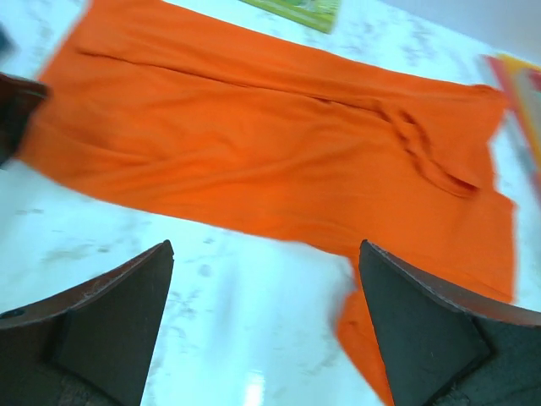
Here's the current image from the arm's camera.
Question: Find the real distance, not the image one, between the surface at column 379, row 227 and the surface at column 391, row 45. In inches, please. Number only.
Answer: 13.1

Question: How far is the surface at column 399, row 147 from where the picture was taken? In inches, please. Number only.
Answer: 17.3

Question: does the surface at column 85, row 56 sit closer to the lens than the surface at column 58, row 238 does
Answer: no

